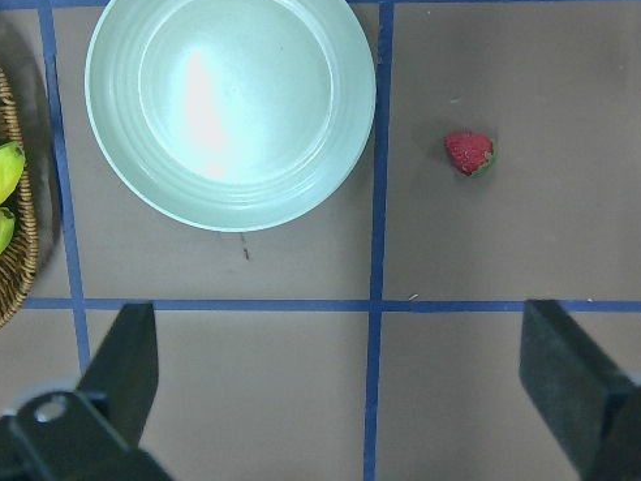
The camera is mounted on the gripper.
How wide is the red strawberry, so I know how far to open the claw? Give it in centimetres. 3.2 centimetres
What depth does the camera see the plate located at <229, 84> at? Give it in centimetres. 43.2 centimetres
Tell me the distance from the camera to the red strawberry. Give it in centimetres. 42.1 centimetres
